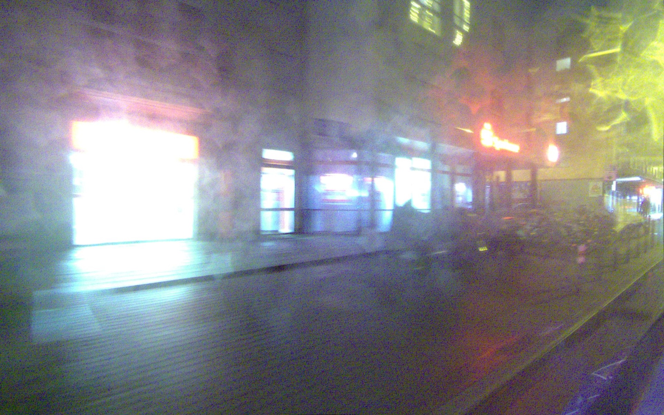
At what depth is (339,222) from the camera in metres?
12.6

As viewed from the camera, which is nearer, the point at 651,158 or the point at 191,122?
the point at 191,122

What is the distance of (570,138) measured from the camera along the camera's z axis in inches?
1187

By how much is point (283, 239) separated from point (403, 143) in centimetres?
558

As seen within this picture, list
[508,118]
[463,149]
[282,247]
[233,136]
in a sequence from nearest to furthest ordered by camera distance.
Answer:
[282,247]
[233,136]
[463,149]
[508,118]

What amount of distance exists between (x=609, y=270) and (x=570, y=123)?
1129 inches

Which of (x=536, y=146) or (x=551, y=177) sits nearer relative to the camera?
(x=536, y=146)

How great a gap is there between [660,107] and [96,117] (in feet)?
179

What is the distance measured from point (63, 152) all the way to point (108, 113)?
133cm

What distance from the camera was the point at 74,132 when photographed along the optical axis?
811 centimetres

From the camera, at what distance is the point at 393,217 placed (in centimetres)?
802

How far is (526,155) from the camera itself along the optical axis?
16.8 metres

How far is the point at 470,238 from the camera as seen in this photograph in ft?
22.4

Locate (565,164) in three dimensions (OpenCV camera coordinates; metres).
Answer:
(21.06, -3.31, 30.42)

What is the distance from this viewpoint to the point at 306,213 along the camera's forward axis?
493 inches

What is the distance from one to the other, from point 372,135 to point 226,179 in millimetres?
4389

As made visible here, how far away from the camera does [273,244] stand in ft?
30.1

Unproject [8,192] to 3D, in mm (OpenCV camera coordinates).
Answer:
(-4083, -140, 4393)

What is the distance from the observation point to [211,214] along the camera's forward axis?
10276mm

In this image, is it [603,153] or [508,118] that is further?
[603,153]

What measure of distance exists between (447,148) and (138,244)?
11380 mm

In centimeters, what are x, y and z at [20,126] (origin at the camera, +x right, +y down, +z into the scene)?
(-670, -163, 750)

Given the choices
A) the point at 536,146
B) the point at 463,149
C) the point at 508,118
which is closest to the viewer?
the point at 463,149
